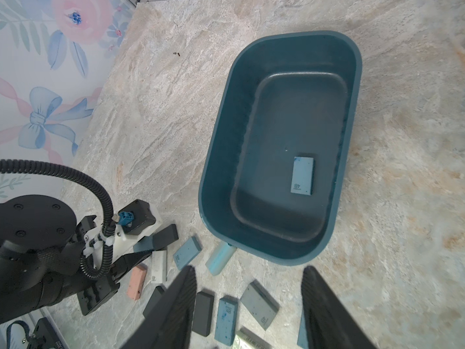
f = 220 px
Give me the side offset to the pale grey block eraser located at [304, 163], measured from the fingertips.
right by 67 mm

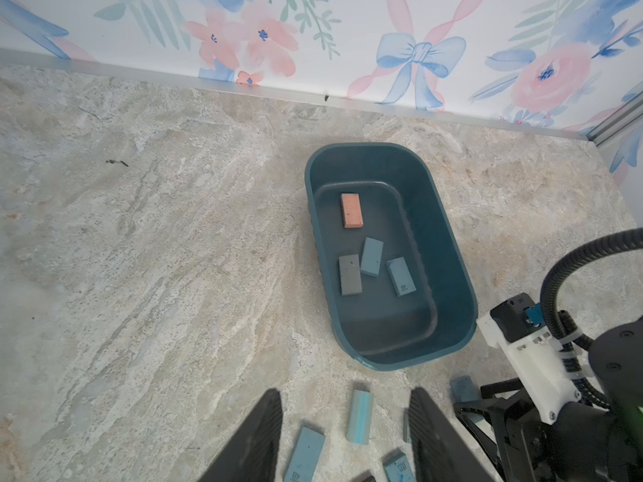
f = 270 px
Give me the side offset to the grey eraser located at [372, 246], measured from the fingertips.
right by 32 mm

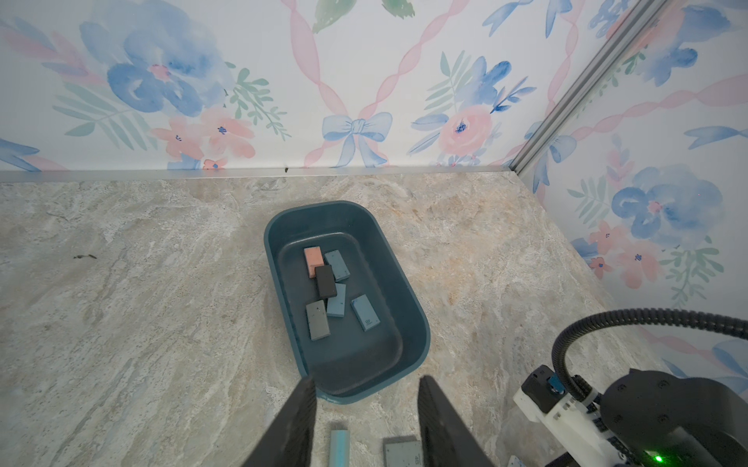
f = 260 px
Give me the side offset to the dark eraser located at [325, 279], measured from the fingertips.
left by 61 mm

